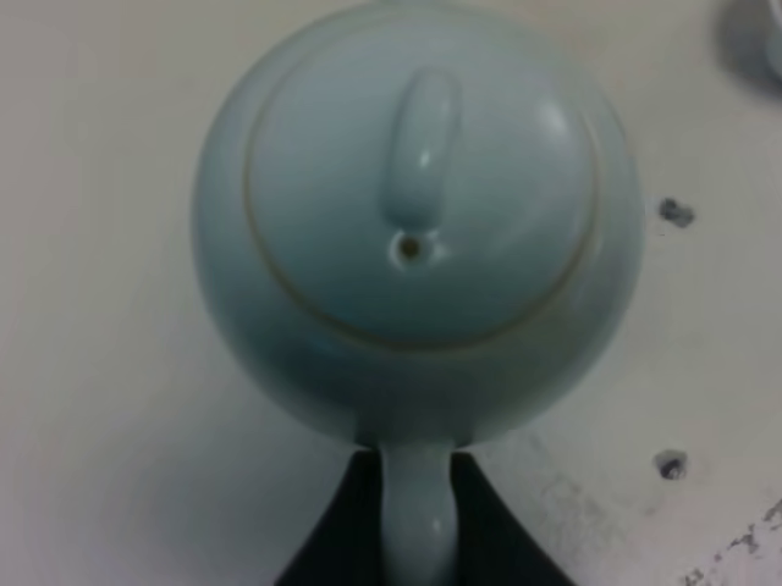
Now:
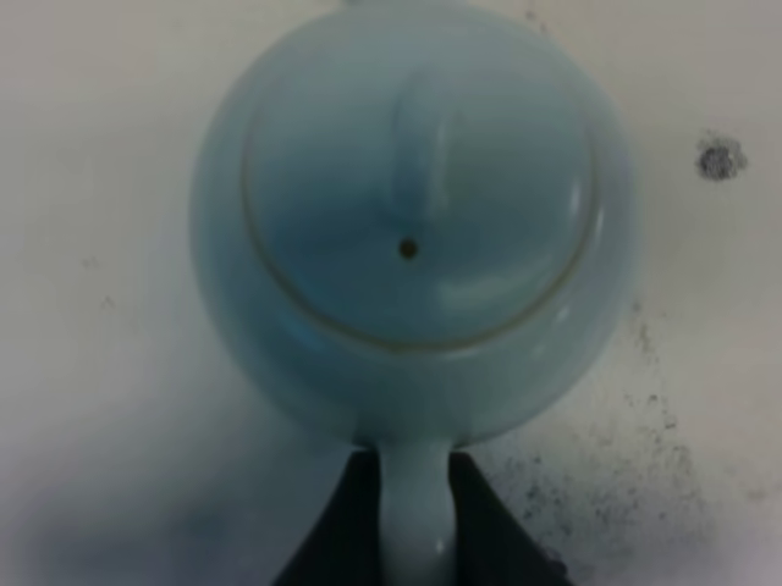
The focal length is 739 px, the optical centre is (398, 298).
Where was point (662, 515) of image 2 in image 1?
[593, 554]
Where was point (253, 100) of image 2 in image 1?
[232, 404]
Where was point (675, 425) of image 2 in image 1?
[576, 493]
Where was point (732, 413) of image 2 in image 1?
[607, 469]
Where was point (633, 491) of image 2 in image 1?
[568, 547]
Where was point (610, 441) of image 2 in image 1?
[541, 521]
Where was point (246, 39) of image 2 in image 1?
[212, 367]
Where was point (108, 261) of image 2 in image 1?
[183, 547]
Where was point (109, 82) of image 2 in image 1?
[139, 432]
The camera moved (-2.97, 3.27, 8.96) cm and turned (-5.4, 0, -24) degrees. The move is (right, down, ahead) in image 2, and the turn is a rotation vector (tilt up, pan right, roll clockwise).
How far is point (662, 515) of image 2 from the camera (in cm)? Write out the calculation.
Same point in image 1: (593, 554)
Lens distortion: small
Corrected for the turn = (593, 554) rotated by (5.4, 0, 24) degrees = (484, 535)
Parallax in x = 484 − 662 = -178 px
Pixels from centre = 484 − 398 = 86 px
Depth = (focal length × move right − pixels from centre × move ahead) / parallax = (739 × (-2.97) − 86 × 8.96) / (-178) = (-2194.83 − 770.56) / (-178) = -2965.39 / (-178) = 16.7 cm
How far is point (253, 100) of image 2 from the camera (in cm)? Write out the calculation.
Same point in image 1: (232, 404)
Lens distortion: small
Corrected for the turn = (232, 404) rotated by (5.4, 0, 24) degrees = (218, 260)
Parallax in y = 260 − 100 = 160 px
Pixels from centre = 260 − 298 = -38 px
Depth = (focal length × move down − pixels from centre × move ahead) / parallax = (739 × 3.27 − (-38) × 8.96) / 160 = (2416.53 − (-340.48)) / 160 = 2757.01 / 160 = 17.2 cm
